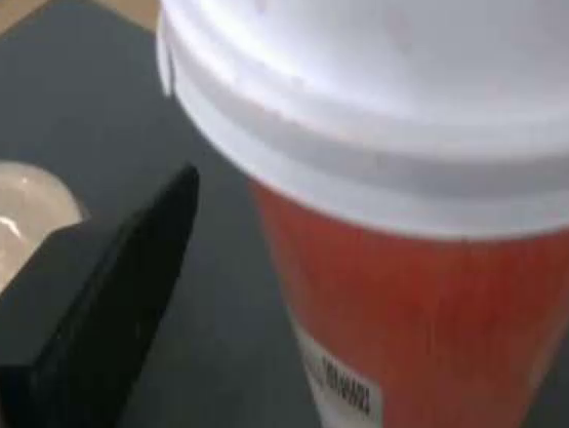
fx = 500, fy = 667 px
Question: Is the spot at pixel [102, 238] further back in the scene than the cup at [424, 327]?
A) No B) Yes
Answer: B)

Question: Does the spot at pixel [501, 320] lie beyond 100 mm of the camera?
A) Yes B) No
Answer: B)

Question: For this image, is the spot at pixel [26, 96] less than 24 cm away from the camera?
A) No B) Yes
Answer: A)

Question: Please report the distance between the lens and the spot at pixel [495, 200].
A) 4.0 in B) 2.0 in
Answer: B)

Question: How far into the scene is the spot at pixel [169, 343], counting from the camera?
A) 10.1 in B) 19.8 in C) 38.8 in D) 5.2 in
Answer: A)

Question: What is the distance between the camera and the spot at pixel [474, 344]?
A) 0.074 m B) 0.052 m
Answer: A)

